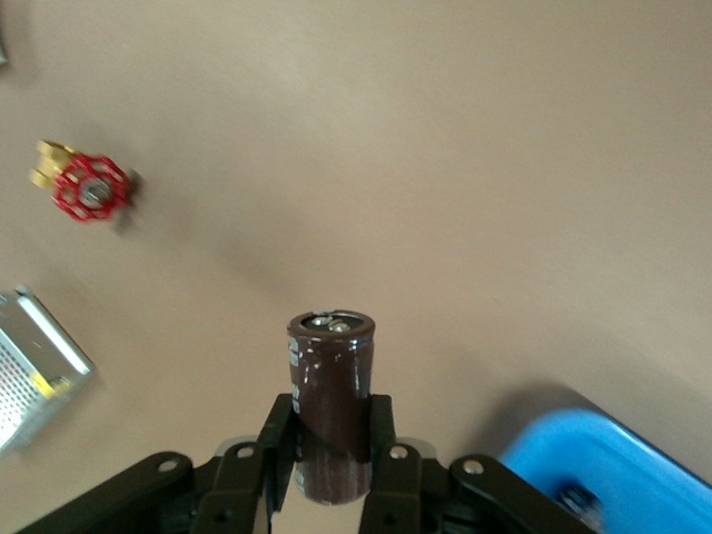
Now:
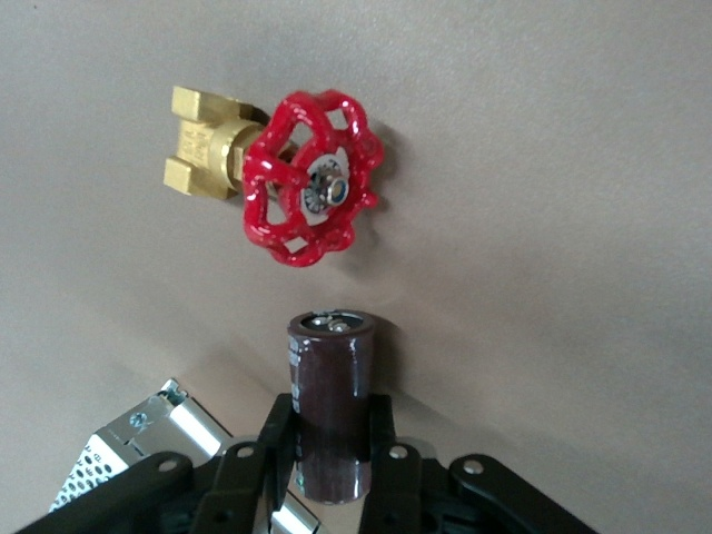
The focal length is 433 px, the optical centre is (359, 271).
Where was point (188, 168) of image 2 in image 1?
[43, 176]
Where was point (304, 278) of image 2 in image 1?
[97, 234]
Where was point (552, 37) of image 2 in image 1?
[192, 147]
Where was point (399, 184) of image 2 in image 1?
[139, 196]
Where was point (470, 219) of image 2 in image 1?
[164, 214]
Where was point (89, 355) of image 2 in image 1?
out of view
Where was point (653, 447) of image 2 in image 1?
[229, 316]
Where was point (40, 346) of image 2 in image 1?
out of view
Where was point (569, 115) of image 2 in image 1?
[198, 177]
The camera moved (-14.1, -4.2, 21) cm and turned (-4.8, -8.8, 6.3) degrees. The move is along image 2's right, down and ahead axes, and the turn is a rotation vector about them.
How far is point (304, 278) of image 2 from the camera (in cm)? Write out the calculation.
Same point in image 1: (97, 234)
Lens distortion: small
Without the rotation = (97, 234) rotated by (4.8, 8.8, -6.3) degrees = (175, 225)
Disparity in x = 175 − 304 = -129 px
Pixels from centre = 175 − 359 = -184 px
Depth = (focal length × move right − pixels from centre × move ahead) / disparity = (433 × (-14.1) − (-184) × 21) / (-129) = (-6105.3 − (-3864)) / (-129) = -2241.3 / (-129) = 17.4 cm
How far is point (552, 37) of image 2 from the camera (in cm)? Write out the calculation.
Same point in image 1: (192, 147)
Lens distortion: small
Without the rotation = (192, 147) rotated by (4.8, 8.8, -6.3) degrees = (247, 129)
Disparity in x = 247 − 552 = -305 px
Pixels from centre = 247 − 359 = -112 px
Depth = (focal length × move right − pixels from centre × move ahead) / disparity = (433 × (-14.1) − (-112) × 21) / (-305) = (-6105.3 − (-2352)) / (-305) = -3753.3 / (-305) = 12.3 cm
